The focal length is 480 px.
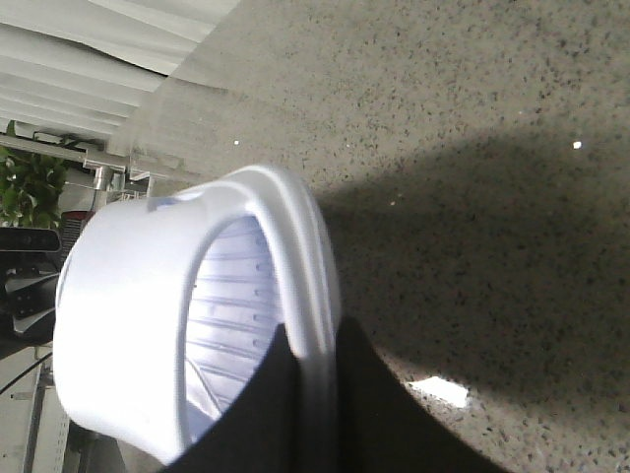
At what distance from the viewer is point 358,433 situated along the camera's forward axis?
71 millimetres

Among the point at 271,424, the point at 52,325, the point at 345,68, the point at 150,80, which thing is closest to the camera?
the point at 271,424

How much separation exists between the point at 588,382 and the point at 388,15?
0.783 feet

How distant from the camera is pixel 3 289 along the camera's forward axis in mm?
425

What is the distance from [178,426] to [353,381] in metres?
0.06

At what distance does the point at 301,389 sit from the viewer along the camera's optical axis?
3.40 inches

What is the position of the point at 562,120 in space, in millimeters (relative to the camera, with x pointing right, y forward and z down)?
(94, 188, -41)

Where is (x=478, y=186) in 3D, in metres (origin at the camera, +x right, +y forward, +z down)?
(0.072, 0.218, -0.018)

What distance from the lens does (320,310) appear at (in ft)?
0.34

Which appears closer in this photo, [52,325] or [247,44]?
[52,325]

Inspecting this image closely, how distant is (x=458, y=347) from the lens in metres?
0.21

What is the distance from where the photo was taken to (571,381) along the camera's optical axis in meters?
0.17

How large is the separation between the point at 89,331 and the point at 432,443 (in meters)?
0.13

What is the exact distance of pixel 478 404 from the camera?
0.20 m

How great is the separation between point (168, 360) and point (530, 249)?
0.460 ft

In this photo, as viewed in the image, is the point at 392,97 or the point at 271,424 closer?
the point at 271,424

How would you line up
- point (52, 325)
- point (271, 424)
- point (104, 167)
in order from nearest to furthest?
1. point (271, 424)
2. point (52, 325)
3. point (104, 167)

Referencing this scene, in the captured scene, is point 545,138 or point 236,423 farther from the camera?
point 545,138

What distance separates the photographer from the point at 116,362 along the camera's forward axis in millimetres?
147

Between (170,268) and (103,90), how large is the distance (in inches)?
42.17

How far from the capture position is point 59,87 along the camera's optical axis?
1056mm

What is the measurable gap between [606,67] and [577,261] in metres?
0.07

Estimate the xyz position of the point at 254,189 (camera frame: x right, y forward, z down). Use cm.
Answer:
(-1.7, 12.8, -1.0)
